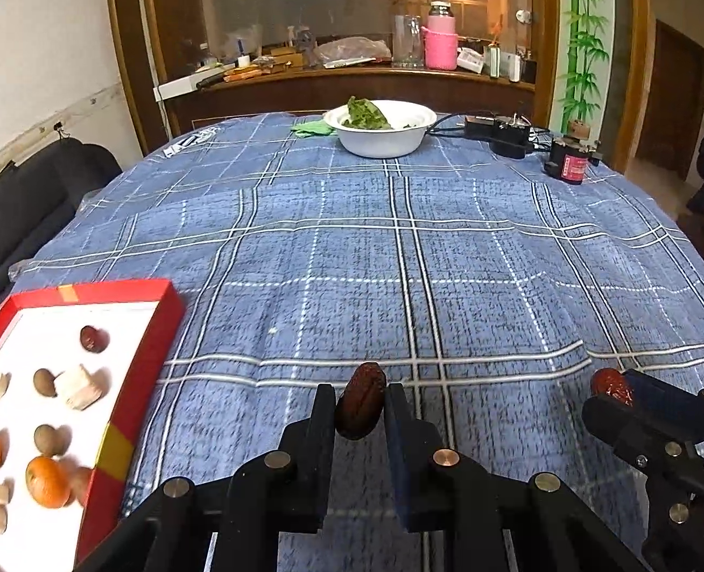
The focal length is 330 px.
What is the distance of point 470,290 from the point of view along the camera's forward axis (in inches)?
8.77

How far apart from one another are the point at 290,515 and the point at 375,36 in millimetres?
1094

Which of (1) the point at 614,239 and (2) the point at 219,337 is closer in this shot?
(2) the point at 219,337

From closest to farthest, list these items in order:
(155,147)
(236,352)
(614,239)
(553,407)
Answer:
(553,407)
(236,352)
(614,239)
(155,147)

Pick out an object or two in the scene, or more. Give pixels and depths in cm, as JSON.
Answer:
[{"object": "blue checked cloth", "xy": [405, 263], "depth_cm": 24.8}, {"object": "small red-labelled jar", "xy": [571, 162], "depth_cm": 34.8}, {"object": "red tray", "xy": [156, 338], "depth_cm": 18.4}, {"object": "white bowl", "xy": [382, 141], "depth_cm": 38.0}, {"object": "dark red date", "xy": [359, 406], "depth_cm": 10.8}]

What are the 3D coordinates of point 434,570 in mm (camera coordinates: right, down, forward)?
(35, 119, 98)

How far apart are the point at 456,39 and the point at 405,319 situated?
2.471 feet

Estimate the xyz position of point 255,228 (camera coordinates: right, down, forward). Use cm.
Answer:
(-9.0, -5.5, 29.8)

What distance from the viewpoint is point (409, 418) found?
93 millimetres

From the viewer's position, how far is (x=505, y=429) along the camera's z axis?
0.146 m

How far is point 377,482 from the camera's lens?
0.133 metres

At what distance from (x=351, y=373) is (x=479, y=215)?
8.17 inches

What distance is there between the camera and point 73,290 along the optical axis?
0.219 metres

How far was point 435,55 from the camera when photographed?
631 mm

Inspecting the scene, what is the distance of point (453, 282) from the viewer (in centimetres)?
23.1

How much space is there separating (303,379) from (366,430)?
0.078m

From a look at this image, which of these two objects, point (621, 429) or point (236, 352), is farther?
point (236, 352)

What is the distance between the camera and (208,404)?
0.165 metres
